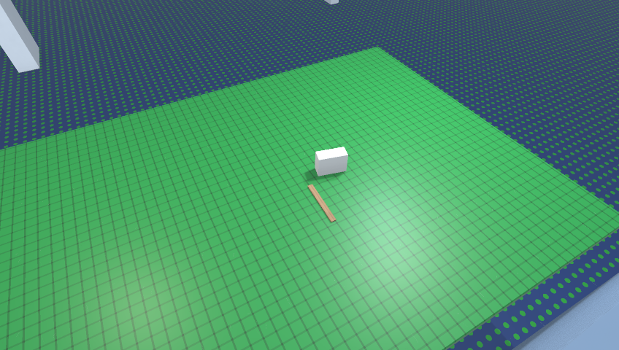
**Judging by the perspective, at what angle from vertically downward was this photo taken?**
43 degrees

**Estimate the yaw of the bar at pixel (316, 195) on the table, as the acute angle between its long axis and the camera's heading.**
27 degrees

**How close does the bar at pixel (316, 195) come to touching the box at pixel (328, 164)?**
3.2 cm

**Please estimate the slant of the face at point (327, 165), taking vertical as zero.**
0 degrees

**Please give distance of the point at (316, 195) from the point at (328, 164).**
8.3 cm

